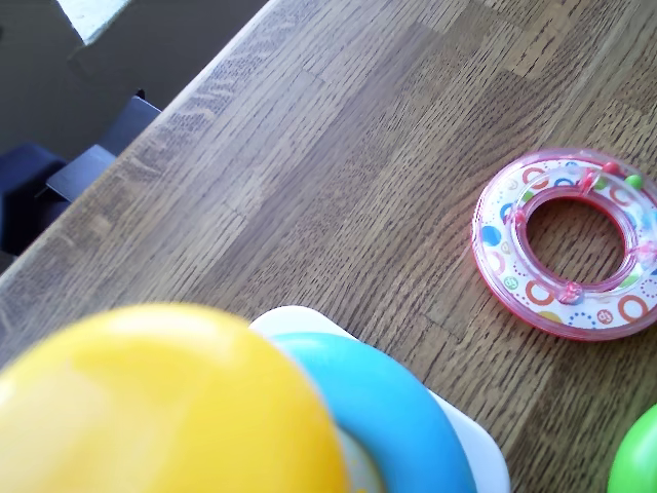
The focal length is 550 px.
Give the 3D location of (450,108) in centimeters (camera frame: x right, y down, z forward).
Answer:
(6.6, -6.5, 28.3)

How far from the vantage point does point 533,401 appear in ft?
0.72

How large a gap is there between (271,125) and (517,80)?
131mm

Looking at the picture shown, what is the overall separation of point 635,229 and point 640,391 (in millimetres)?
67

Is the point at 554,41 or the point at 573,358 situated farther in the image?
the point at 554,41

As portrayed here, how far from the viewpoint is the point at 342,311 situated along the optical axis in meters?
0.24

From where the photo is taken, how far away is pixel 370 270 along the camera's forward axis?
0.25 m

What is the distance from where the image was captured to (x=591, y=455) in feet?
0.69

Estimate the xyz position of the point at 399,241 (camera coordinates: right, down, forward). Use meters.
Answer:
(0.036, 0.003, 0.254)

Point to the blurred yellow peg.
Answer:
(164,407)

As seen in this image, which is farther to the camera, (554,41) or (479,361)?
(554,41)

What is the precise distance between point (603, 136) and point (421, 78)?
95 millimetres

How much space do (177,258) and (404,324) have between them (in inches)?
4.32

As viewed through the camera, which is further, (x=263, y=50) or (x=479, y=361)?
(x=263, y=50)

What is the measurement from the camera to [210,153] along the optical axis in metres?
0.28

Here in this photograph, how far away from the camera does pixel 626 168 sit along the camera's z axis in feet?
0.80

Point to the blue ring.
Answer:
[394, 411]

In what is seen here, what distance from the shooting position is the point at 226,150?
282mm

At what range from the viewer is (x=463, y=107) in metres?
0.28
